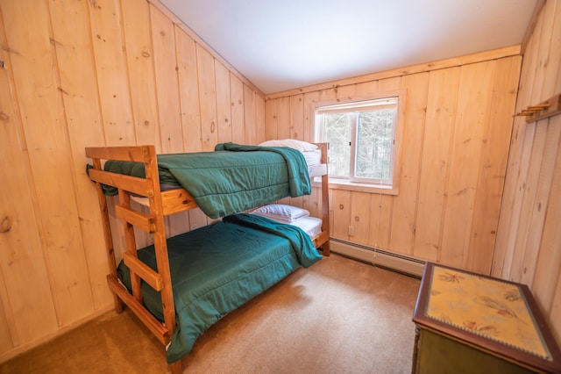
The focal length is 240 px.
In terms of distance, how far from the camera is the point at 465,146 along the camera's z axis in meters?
1.95

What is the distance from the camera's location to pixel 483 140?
1.88m

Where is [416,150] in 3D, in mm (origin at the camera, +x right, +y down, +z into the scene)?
(1252, -334, 2180)

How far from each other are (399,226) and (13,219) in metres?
2.95

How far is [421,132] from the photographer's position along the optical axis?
2139mm

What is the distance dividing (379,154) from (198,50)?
6.76 ft

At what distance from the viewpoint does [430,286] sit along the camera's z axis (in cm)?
105

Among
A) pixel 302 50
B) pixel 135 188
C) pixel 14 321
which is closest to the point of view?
pixel 135 188

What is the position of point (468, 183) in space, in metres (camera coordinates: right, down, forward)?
(1.56, -0.03, 1.97)

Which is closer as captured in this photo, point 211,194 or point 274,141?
point 211,194

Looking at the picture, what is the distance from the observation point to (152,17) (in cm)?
194

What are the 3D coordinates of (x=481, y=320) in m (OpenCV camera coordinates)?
(0.73, 0.48, 0.86)

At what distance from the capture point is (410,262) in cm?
229

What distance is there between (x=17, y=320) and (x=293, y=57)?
113 inches

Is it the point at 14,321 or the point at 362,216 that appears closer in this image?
the point at 14,321

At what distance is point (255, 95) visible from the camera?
3.01 meters

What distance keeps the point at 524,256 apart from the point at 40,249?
108 inches

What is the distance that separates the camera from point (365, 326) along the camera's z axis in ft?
5.50

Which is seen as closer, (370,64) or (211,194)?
(211,194)

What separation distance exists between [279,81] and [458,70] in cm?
170

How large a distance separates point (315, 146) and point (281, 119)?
2.48ft

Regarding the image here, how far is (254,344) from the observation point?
1536 millimetres

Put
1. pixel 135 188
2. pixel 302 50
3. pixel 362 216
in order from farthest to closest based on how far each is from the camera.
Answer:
1. pixel 362 216
2. pixel 302 50
3. pixel 135 188
